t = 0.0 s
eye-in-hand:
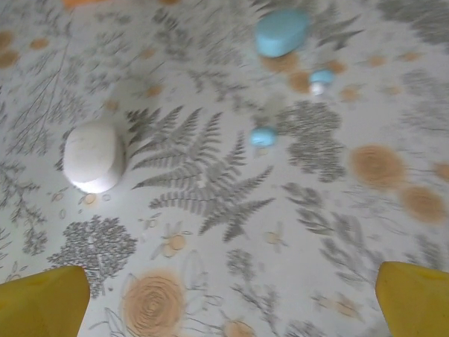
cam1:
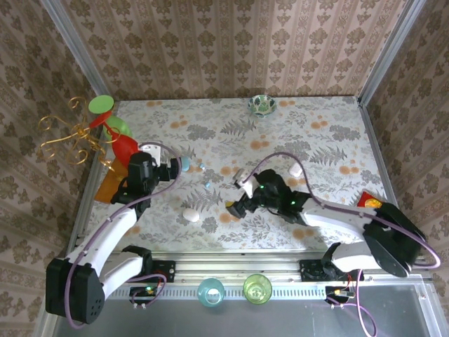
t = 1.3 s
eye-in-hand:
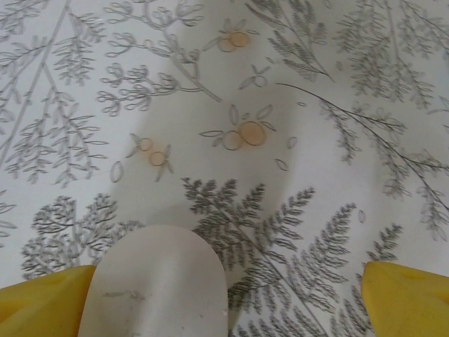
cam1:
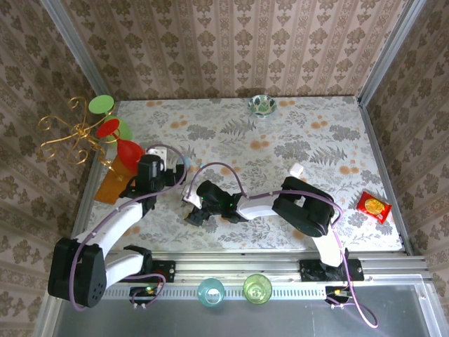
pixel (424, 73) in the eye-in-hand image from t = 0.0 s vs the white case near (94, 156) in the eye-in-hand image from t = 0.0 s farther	pixel (424, 73) in the eye-in-hand image from t = 0.0 s
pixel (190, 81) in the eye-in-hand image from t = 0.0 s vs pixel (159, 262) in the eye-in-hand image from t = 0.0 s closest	pixel (159, 262) in the eye-in-hand image from t = 0.0 s
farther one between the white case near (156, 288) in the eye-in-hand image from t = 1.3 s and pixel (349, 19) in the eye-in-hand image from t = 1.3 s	pixel (349, 19) in the eye-in-hand image from t = 1.3 s
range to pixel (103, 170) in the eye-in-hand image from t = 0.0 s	8.6 inches
